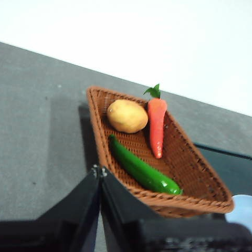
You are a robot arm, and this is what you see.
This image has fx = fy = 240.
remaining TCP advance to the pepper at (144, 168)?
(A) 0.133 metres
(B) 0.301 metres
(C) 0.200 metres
C

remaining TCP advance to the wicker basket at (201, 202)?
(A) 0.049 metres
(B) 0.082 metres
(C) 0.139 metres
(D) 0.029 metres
C

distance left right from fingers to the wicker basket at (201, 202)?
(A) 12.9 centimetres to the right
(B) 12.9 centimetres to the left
A

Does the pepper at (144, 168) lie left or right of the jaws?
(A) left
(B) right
B

